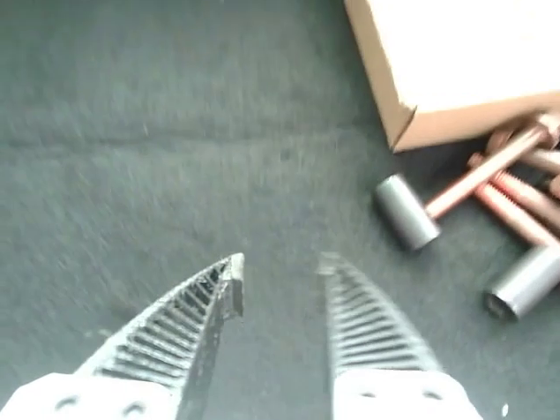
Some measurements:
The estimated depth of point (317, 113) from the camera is 20.9 cm.
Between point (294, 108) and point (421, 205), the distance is 8.0 cm.
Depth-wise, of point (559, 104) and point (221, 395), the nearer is point (221, 395).
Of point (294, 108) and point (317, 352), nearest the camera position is point (317, 352).
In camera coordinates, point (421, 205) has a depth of 18.8 cm.
